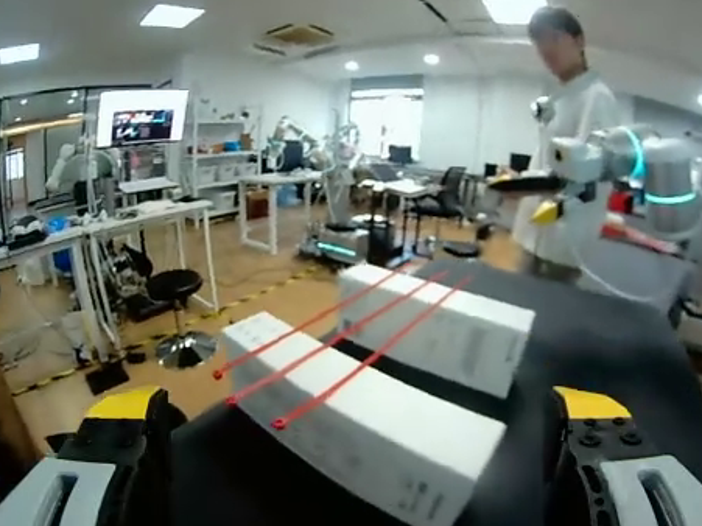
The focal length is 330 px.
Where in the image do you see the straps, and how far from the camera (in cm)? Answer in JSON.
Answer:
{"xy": [322, 347], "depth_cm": 30.6}

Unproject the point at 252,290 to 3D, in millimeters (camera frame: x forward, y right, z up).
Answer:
(2449, -751, -211)

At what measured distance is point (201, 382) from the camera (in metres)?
1.441

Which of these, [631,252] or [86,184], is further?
[86,184]

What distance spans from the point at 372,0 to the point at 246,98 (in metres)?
2.751

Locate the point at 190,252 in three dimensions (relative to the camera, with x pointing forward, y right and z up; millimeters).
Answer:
(3222, -1706, 97)

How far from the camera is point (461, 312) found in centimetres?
38.8

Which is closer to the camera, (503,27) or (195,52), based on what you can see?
(503,27)

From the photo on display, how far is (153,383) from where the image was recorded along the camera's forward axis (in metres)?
1.359

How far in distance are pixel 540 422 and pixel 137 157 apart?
2.308 metres

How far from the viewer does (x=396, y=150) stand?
548.8 centimetres

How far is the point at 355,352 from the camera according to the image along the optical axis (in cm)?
48.5

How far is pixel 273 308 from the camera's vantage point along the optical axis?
86.85 inches

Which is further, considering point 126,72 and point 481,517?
point 126,72

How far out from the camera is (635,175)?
429 mm

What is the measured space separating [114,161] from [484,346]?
2737 millimetres

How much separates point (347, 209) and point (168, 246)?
2092mm

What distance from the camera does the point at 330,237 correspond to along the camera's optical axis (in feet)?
9.548
